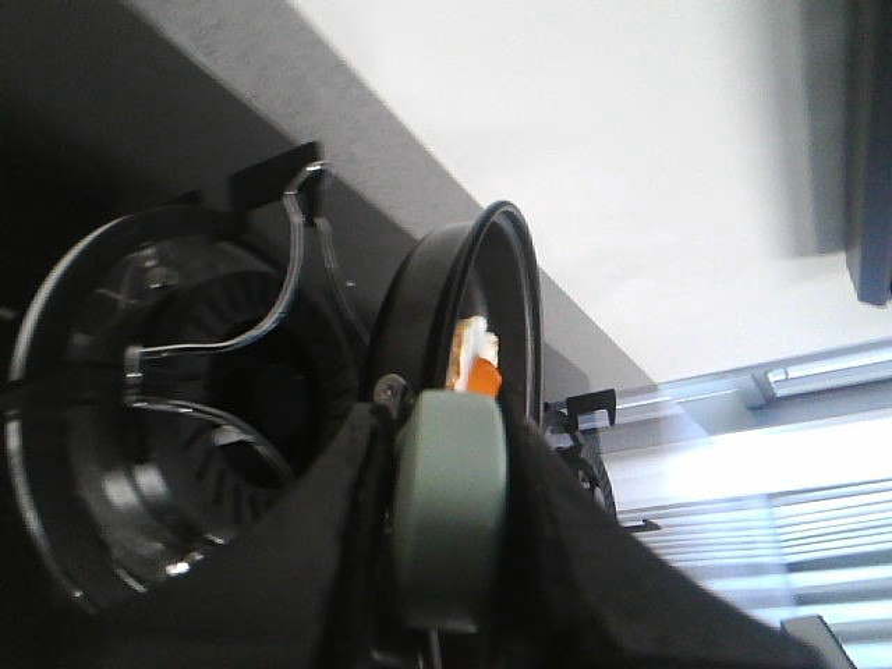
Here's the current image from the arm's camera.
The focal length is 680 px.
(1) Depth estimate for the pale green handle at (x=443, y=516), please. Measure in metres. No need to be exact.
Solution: 0.10m.
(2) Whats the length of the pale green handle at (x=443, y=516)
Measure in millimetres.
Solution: 35mm.
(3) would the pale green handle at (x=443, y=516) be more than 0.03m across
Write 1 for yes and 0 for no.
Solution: 0
